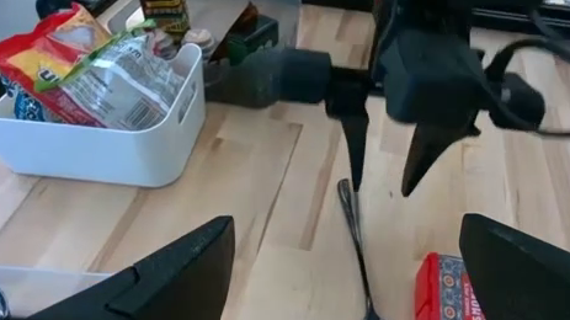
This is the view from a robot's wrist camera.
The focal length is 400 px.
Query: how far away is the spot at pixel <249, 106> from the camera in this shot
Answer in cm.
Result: Approx. 47.3 centimeters.
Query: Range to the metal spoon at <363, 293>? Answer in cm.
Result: Approx. 31.7 centimeters.
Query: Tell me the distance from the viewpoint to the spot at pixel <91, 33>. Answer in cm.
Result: Approx. 38.9 centimeters.
